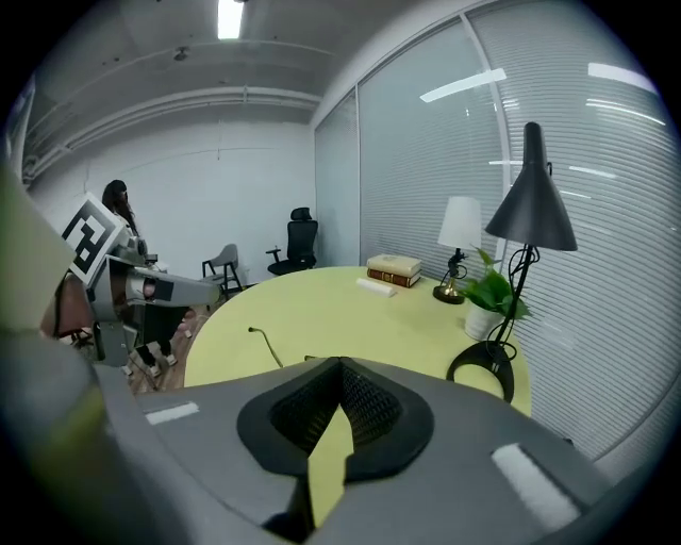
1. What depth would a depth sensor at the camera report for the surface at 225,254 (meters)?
1.78
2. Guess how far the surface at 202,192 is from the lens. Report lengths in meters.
1.66
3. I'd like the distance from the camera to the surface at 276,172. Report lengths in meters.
2.01
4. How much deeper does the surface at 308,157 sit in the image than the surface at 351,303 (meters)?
1.56
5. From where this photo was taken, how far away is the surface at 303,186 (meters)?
2.21
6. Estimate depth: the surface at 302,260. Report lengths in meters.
2.27
